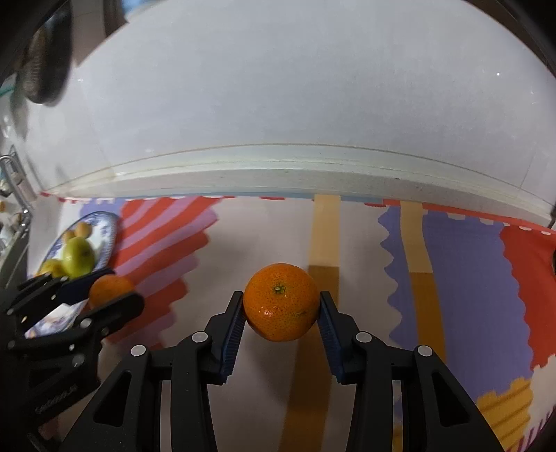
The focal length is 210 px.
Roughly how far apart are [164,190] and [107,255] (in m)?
0.110

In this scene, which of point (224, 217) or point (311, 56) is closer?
point (311, 56)

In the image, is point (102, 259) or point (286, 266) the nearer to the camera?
point (286, 266)

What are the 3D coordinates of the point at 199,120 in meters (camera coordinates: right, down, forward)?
(-0.082, -0.120, 0.181)

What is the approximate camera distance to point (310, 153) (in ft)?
0.623

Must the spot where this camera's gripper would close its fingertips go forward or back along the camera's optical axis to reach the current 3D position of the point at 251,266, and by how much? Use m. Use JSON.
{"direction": "forward", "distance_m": 0.044}

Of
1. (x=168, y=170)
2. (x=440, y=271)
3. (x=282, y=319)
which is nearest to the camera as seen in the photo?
(x=282, y=319)

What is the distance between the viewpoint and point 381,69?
0.116 meters

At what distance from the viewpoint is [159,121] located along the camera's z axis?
0.604ft

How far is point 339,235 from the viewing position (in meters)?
0.184

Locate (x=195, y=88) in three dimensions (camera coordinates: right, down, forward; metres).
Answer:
(-0.081, -0.142, 0.154)

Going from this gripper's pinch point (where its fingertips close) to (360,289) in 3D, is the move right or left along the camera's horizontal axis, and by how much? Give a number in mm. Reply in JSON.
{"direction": "right", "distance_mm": 58}

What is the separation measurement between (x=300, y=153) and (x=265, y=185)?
0.156 ft

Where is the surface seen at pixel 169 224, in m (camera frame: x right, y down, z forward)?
(-0.125, -0.016, 0.217)

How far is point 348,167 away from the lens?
185mm

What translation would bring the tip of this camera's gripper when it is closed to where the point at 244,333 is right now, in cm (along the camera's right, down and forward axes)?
(-2.6, 2.8, 0.7)

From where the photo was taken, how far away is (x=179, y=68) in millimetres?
136

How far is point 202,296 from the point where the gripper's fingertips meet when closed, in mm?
71

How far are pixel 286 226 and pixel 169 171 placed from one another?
160 millimetres

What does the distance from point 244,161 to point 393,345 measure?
209mm

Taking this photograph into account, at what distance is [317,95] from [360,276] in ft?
0.503

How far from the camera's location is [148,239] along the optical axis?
0.207 m

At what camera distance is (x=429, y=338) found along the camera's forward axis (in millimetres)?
115

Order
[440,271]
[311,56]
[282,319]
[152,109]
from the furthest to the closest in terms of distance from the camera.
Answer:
[152,109], [440,271], [311,56], [282,319]

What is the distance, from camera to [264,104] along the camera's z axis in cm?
16.2

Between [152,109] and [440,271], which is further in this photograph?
[152,109]

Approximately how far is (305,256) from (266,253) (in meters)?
0.034
